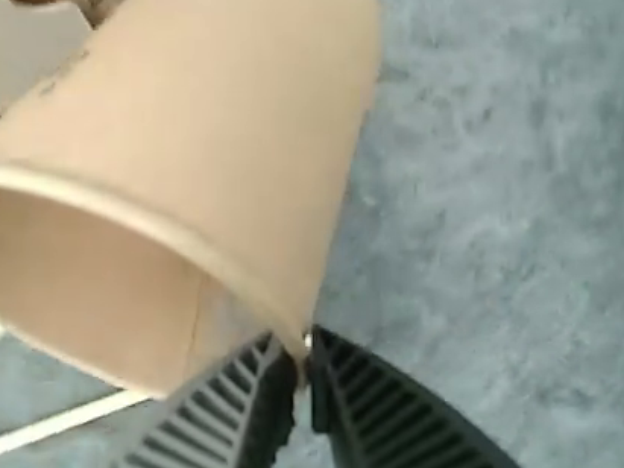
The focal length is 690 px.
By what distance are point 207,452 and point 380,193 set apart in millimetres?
159

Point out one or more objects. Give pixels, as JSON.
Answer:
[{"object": "brown paper cup", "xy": [190, 170]}]

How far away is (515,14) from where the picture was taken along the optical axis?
246 mm

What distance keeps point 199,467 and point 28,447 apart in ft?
0.56

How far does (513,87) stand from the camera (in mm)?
243

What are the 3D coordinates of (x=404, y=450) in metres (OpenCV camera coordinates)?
(0.013, 0.029, 0.094)

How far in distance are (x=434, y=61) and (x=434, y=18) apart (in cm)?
1.6

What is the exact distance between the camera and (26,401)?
0.783ft

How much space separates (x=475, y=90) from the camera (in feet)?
0.80

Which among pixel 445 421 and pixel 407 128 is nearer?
pixel 445 421

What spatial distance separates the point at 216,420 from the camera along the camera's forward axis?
0.330 feet

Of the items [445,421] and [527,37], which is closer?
[445,421]

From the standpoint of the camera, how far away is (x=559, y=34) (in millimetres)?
244

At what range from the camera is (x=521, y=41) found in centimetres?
24.5

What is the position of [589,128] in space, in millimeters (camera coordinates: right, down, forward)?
(99, -38, 242)

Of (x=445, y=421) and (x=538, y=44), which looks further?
(x=538, y=44)

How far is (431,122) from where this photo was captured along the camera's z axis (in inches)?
9.56

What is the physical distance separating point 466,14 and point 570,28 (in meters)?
0.04
